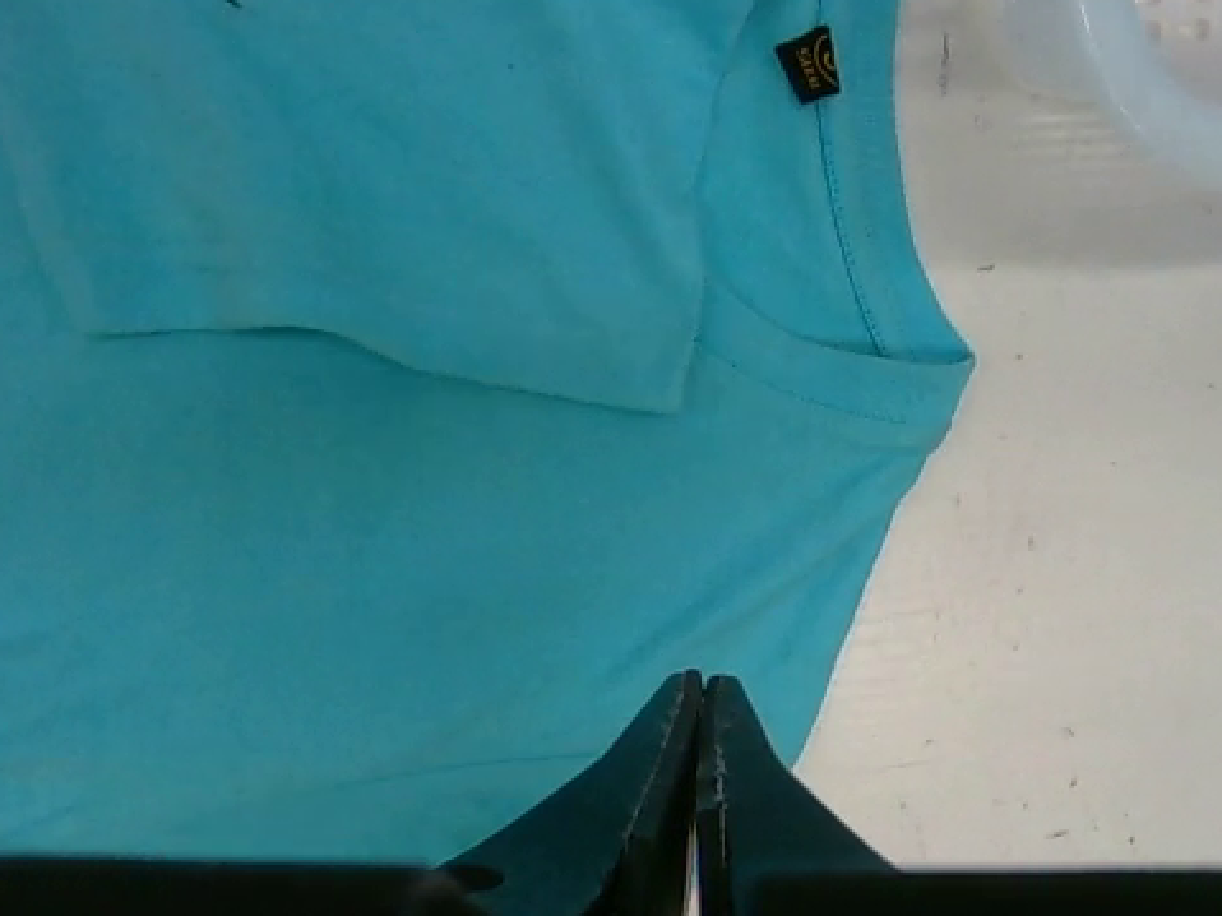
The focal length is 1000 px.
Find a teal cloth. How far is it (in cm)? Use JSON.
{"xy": [315, 593], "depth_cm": 26.0}
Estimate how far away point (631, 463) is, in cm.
26.9
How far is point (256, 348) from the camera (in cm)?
24.0
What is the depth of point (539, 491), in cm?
26.7
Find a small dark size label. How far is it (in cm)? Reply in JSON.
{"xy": [807, 57], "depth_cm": 25.1}
